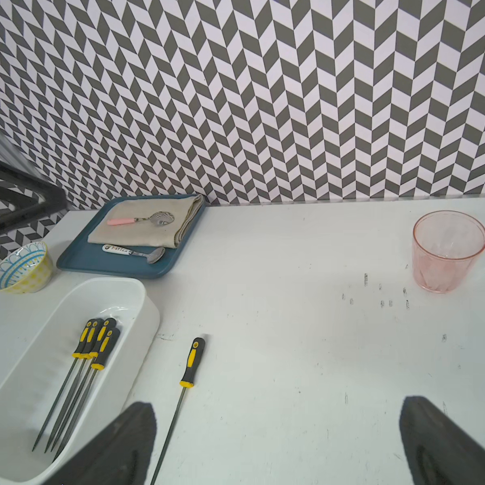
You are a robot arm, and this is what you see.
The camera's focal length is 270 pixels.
How far in front of the end effector tip, along its axis, is the pink cup seen at 448,235? -> The pink cup seen at 448,235 is 0.26 m ahead.
How far do the fingertips need to slide left or right to match up with the pink cup seen at 448,235? -> Estimate: 0.24 m right.
